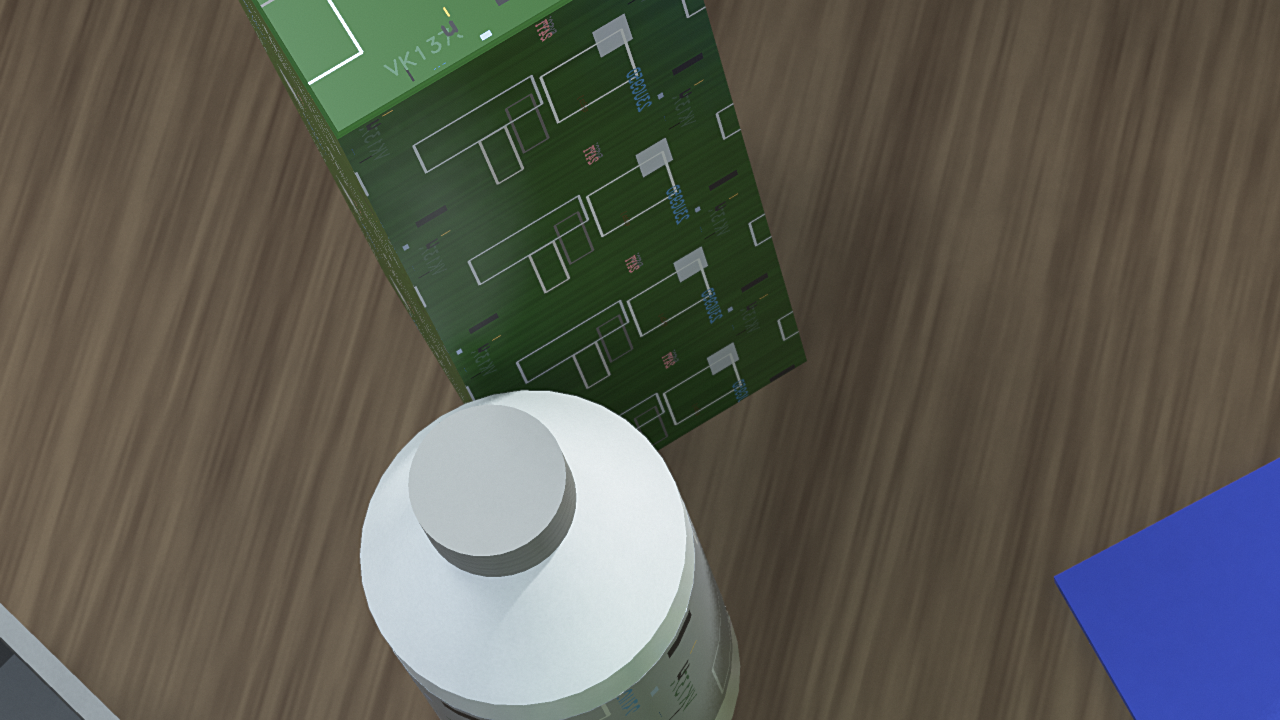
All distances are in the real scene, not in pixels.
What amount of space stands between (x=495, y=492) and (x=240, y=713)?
15.4 cm

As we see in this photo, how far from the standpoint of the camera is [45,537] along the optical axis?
0.909 metres

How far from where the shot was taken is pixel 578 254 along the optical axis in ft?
2.585

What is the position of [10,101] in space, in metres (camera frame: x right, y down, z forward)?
(-0.148, -0.061, 0.949)

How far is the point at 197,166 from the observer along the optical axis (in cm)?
93.7

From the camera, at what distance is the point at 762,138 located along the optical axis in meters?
0.919

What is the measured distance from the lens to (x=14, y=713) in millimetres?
892

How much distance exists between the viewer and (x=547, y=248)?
77.8 cm

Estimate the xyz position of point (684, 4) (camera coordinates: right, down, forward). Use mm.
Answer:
(8, -63, 723)

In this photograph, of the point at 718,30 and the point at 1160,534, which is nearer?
the point at 1160,534

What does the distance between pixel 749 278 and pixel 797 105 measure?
9.0 centimetres

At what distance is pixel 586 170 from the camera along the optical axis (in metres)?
0.759

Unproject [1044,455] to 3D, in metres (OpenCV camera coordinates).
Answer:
(0.088, 0.021, 0.883)

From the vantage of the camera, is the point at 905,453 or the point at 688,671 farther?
the point at 905,453

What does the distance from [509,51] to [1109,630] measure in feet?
0.756

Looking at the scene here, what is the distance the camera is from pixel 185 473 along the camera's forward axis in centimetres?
91.0

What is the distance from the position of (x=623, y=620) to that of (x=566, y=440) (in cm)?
3.6

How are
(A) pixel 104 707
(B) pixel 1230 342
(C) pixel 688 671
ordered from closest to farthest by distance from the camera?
(A) pixel 104 707 → (C) pixel 688 671 → (B) pixel 1230 342

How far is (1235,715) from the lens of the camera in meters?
0.853

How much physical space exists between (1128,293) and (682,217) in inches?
5.43

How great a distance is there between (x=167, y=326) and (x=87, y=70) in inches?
2.72

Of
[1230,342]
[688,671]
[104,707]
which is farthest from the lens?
[1230,342]
